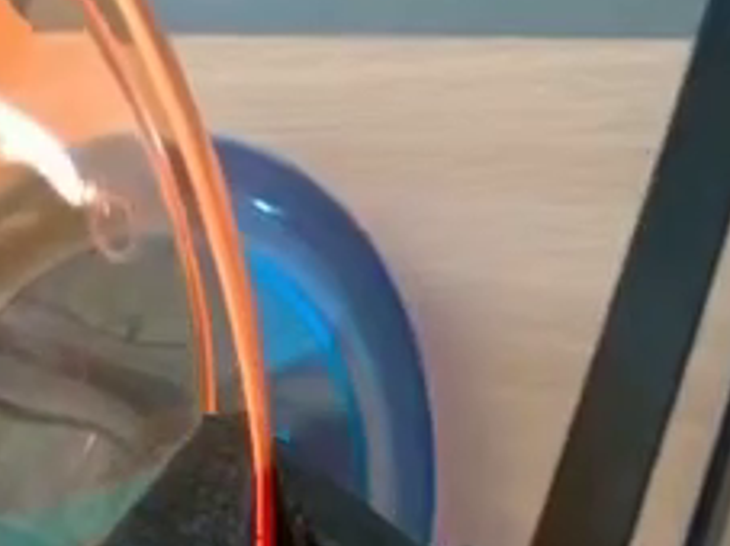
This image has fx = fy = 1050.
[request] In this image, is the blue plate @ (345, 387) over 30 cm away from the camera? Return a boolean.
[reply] False
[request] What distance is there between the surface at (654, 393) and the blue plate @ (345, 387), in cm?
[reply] About 5.4 cm.
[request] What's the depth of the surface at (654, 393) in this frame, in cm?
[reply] Estimated at 14.0 cm.
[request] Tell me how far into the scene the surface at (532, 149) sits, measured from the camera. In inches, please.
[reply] That's 7.5 in.
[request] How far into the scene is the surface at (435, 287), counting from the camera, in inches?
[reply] Roughly 7.5 in from the viewpoint.
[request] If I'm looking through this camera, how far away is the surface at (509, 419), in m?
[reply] Close to 0.174 m.
